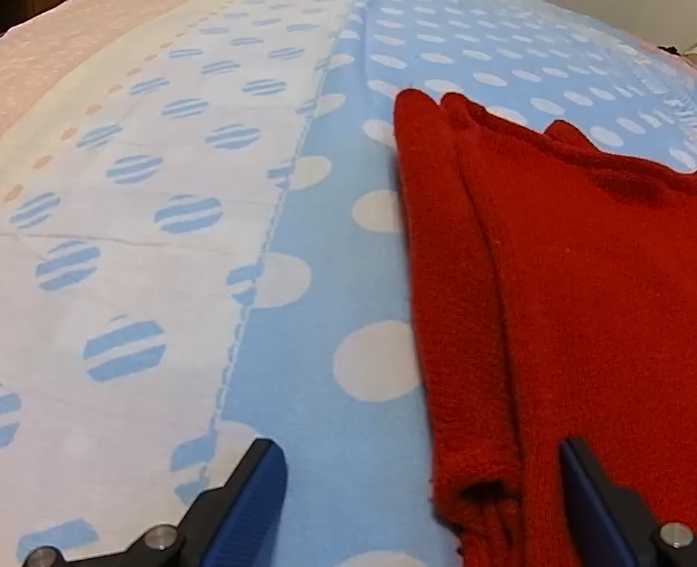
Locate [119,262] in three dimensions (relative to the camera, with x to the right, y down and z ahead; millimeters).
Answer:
(-92, -10, 164)

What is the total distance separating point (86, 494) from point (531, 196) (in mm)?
208

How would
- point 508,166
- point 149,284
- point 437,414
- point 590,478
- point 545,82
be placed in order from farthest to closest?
point 545,82 → point 508,166 → point 149,284 → point 437,414 → point 590,478

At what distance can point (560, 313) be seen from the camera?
138 mm

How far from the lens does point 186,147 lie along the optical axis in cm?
22.7

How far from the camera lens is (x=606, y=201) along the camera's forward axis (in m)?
0.211

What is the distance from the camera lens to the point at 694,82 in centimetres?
66.1

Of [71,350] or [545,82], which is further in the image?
[545,82]

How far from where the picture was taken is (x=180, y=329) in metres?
0.145

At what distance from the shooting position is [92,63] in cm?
31.8

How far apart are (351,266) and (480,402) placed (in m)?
0.079

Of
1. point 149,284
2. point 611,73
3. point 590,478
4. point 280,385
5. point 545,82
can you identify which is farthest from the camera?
point 611,73

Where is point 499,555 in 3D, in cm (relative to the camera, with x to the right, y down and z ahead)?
(3.4, 6.4, 8.8)

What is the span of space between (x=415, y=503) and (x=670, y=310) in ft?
0.432

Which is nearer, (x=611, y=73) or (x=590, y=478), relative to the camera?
(x=590, y=478)

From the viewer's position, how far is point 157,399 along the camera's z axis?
0.125 meters

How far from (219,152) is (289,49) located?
0.585 feet

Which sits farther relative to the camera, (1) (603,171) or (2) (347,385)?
(1) (603,171)

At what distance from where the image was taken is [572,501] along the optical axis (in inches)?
3.26

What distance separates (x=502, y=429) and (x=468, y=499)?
0.019m

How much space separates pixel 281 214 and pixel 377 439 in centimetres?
10.9

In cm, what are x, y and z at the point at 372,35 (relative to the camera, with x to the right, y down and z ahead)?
(1.5, -24.7, 40.0)

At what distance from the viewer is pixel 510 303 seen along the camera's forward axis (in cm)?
12.0
